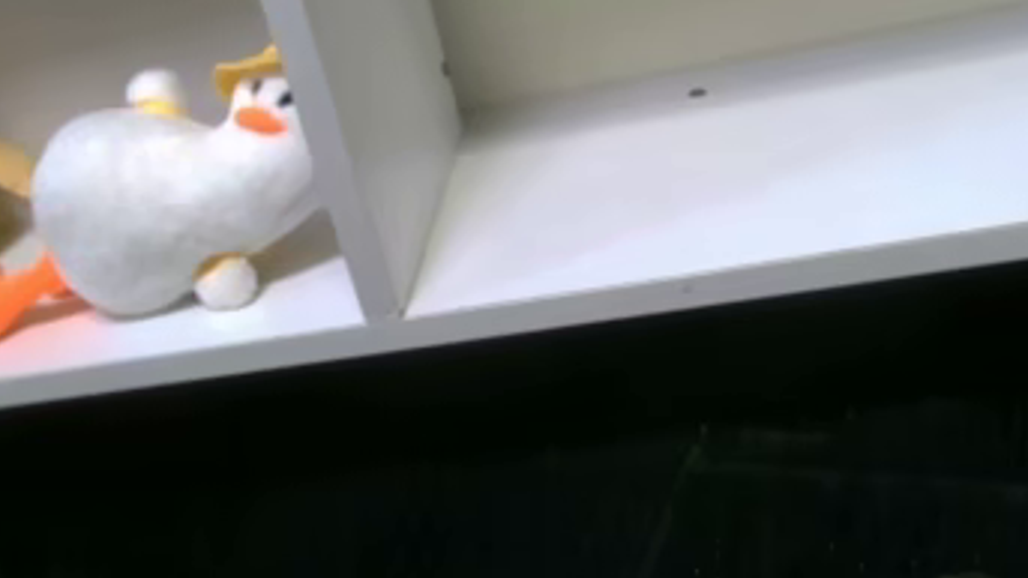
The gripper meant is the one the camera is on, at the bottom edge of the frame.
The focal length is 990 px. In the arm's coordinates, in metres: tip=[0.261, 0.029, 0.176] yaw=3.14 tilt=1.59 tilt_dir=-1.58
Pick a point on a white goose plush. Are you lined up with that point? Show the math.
White goose plush: pixel (169, 193)
Going straight down, the gripper lands: below the image
Gap right in the image ≈ -0.121 m
Gap up in the image ≈ 0.240 m
Image right, in the arm's axes = (cos(yaw), sin(yaw)) = (cos(3.14), sin(3.14)) = (-1.000, 0.002)
Image up, in the arm's axes = (-sin(yaw), cos(yaw)) = (-0.002, -1.000)
Move = gap right × image right + gap up × image up = -0.121 × (-1.000, 0.002) + 0.240 × (-0.002, -1.000) = (0.121, -0.240) m
Goal = tip + move = (0.261, 0.029) + (0.121, -0.240) = (0.382, -0.211) m
Distance to move = √(0.121² + (-0.240)²) = 0.269 m
Lined up (within 0.02 m)? 0.269 ≥ 0.02, so no
